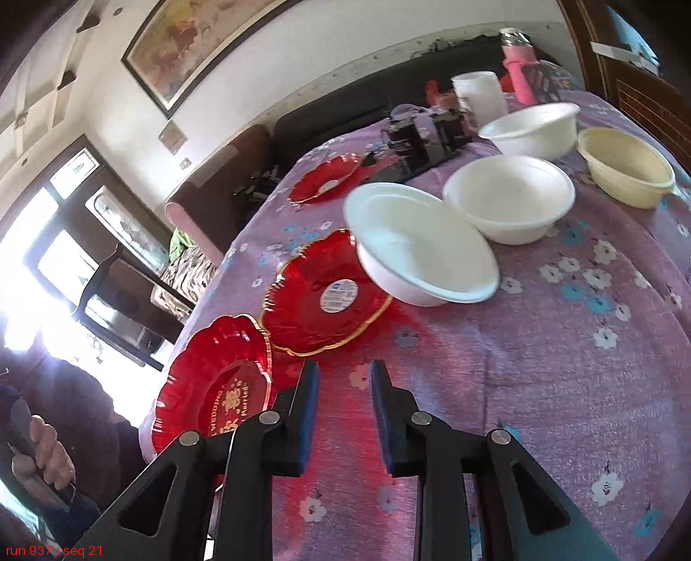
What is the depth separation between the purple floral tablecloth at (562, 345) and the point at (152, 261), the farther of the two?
about 2540 millimeters
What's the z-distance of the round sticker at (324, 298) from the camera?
about 294 millimeters
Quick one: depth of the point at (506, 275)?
about 197 millimeters
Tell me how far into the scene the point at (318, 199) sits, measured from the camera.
about 463 millimeters
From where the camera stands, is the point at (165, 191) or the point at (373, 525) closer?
the point at (373, 525)
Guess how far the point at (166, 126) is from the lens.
about 1694 millimeters
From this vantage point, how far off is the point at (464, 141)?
about 343 millimeters
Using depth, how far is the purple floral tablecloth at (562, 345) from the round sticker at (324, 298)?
about 238 millimeters
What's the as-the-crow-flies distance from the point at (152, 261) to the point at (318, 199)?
about 3210 millimeters
